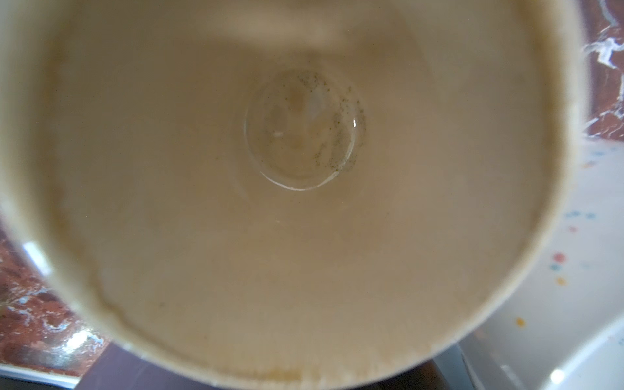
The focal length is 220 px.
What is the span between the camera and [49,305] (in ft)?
0.494

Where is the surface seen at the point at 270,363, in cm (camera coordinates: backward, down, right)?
(-4.9, 3.5, -0.9)

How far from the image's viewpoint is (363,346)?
5.1cm

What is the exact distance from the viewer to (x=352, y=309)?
59mm

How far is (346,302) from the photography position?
0.200 ft

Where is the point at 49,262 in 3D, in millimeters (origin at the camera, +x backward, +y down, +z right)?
(-40, 11, -47)

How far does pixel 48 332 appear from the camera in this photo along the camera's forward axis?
0.159 m

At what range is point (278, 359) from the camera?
0.051m

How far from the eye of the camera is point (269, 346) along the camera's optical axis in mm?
53

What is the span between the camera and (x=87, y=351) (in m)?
0.168

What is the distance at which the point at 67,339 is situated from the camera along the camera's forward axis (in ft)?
0.533

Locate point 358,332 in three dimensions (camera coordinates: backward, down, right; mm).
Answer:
(-54, 31, 11)
